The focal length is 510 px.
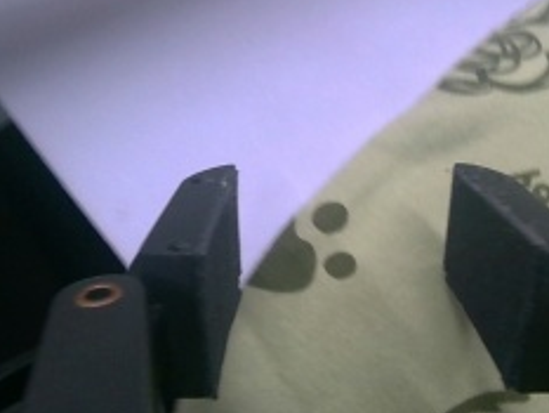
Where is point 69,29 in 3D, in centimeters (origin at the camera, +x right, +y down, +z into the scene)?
(-7.9, -6.8, 20.4)

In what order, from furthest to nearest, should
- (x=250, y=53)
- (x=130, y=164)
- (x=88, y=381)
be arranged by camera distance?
(x=250, y=53) > (x=130, y=164) > (x=88, y=381)

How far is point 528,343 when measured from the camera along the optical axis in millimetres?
75

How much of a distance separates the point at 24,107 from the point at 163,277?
134 millimetres

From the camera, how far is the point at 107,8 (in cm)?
20.9

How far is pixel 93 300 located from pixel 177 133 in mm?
107

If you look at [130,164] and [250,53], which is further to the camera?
[250,53]

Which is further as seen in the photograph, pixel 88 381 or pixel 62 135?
pixel 62 135

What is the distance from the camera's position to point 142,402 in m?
0.055

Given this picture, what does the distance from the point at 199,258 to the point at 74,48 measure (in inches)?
5.96

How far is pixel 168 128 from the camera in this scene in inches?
6.90

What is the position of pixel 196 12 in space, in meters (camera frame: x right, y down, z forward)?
(-0.030, -0.076, 0.205)

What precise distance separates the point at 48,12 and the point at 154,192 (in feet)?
0.336

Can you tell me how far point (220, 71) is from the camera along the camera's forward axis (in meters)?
0.188

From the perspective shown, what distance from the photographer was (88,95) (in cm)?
18.5

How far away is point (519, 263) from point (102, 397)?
60 millimetres

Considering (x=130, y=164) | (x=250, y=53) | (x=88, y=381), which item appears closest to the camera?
(x=88, y=381)

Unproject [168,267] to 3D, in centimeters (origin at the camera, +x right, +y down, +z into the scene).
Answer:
(-1.6, 0.9, 7.8)

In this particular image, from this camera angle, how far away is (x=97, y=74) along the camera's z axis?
0.190 metres

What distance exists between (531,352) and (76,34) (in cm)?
19.2

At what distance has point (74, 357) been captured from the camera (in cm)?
6.2

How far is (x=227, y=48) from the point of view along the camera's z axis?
19.4 cm
